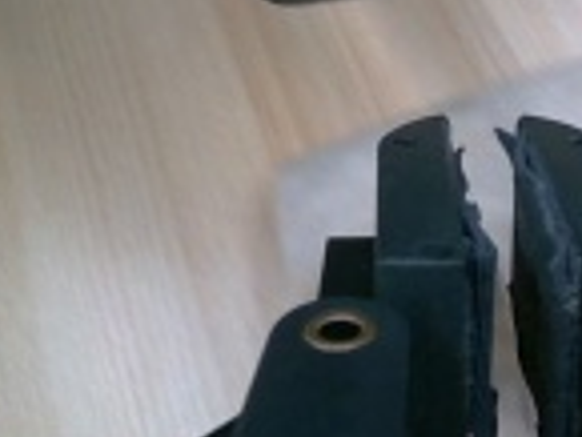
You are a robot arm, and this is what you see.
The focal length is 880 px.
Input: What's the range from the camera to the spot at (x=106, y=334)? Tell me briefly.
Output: It's 0.199 m away.
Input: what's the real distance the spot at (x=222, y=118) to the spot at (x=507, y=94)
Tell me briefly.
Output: 0.069 m or so.
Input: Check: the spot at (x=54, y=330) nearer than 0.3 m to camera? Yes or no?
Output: yes
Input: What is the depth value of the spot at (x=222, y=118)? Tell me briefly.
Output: Close to 0.216 m.
